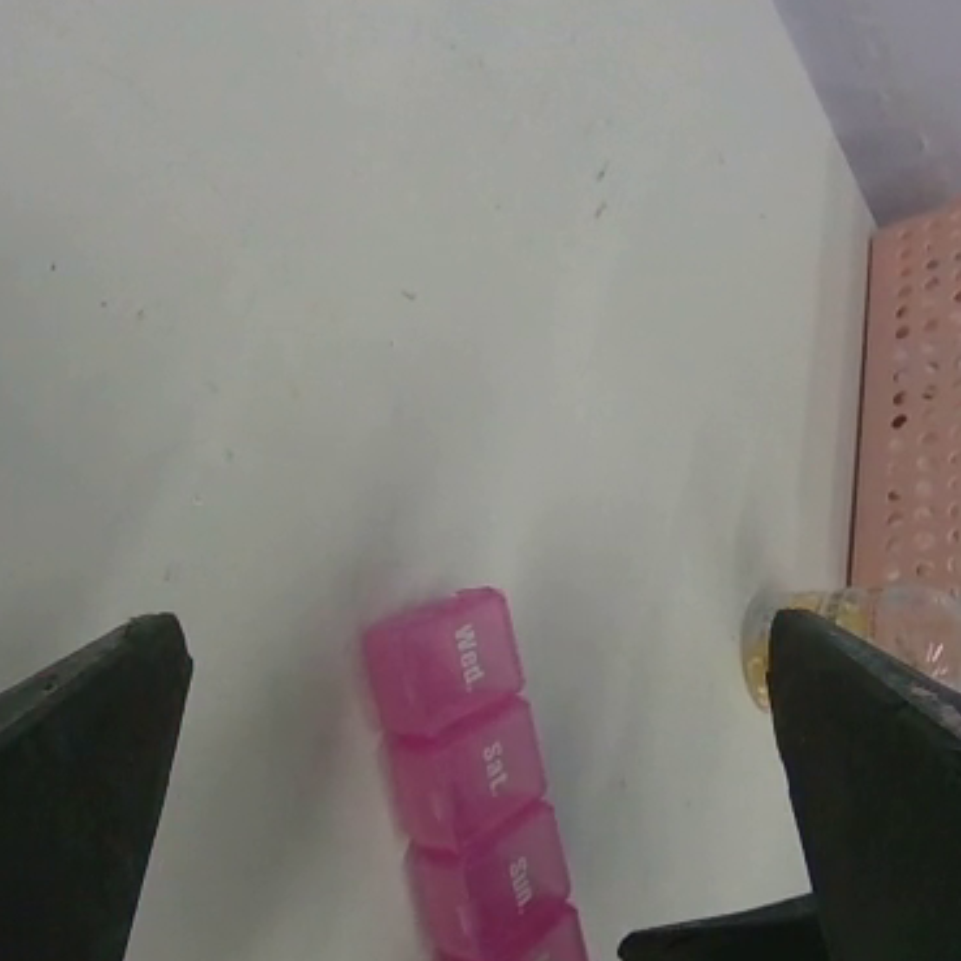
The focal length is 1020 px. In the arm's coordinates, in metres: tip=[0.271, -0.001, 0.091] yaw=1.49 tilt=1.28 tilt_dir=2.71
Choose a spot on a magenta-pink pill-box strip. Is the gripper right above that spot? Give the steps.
Magenta-pink pill-box strip: at (446, 673)
Going straight down, the gripper lands at: (146, 667)
Error right in the picture ≈ 0.066 m
Error up in the picture ≈ 0.001 m
Picture right, in the arm's axes = (cos(yaw), sin(yaw)) = (cos(1.49), sin(1.49)) = (0.081, 0.997)
Picture up, in the arm's axes = (-sin(yaw), cos(yaw)) = (-0.997, 0.081)
Move = error right × picture right + error up × picture up = 0.066 × (0.081, 0.997) + 0.001 × (-0.997, 0.081) = (0.004, 0.066) m
New position = tip + move = (0.271, -0.001) + (0.004, 0.066) = (0.275, 0.065) m
Distance to move = √(0.004² + 0.066²) = 0.066 m
Lined up (within 0.02 m)? 0.066 ≥ 0.02, so no
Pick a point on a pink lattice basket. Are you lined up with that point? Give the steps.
Pink lattice basket: at (936, 490)
Going straight down, the gripper lands at: (146, 667)
Error right in the picture ≈ 0.401 m
Error up in the picture ≈ 0.107 m
Picture right, in the arm's axes = (cos(yaw), sin(yaw)) = (cos(1.49), sin(1.49)) = (0.081, 0.997)
Picture up, in the arm's axes = (-sin(yaw), cos(yaw)) = (-0.997, 0.081)
Move = error right × picture right + error up × picture up = 0.401 × (0.081, 0.997) + 0.107 × (-0.997, 0.081) = (-0.074, 0.408) m
New position = tip + move = (0.271, -0.001) + (-0.074, 0.408) = (0.197, 0.407) m
Distance to move = √((-0.074)² + 0.408²) = 0.415 m
Lined up (within 0.02 m)? 0.415 ≥ 0.02, so no
